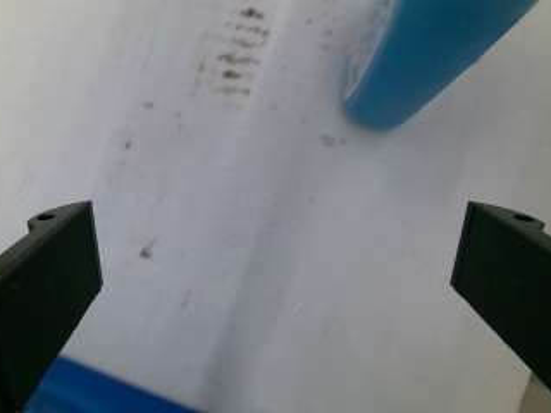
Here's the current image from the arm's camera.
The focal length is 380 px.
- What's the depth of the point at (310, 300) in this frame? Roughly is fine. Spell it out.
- two hundred forty-six millimetres
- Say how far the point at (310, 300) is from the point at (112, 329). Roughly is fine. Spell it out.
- one hundred thirty-five millimetres
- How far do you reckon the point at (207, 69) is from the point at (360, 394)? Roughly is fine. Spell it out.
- two hundred thirty-eight millimetres
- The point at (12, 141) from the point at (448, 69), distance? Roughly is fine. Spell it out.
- two hundred seventy-six millimetres
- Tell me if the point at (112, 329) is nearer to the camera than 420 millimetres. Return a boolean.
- true
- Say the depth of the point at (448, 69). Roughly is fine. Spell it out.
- one hundred sixty-six millimetres
